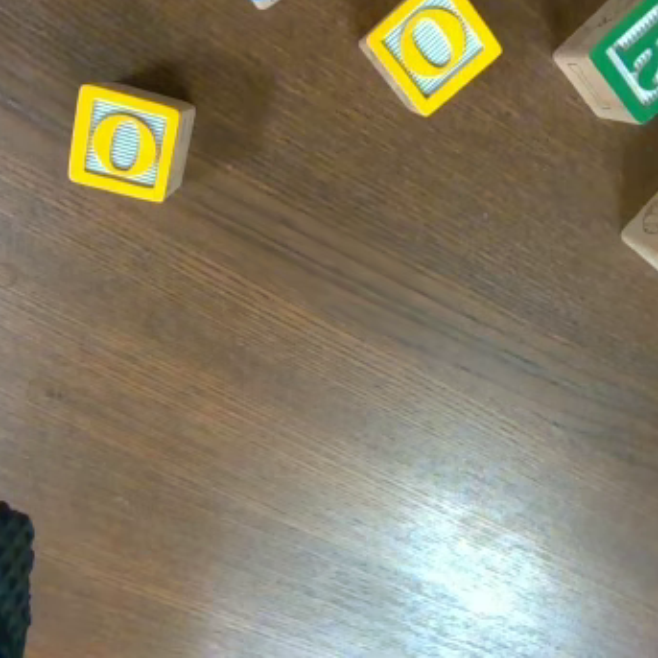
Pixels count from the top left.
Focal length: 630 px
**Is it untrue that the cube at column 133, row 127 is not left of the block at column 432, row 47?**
Yes.

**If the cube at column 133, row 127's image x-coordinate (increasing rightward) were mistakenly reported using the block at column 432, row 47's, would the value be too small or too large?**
Too large.

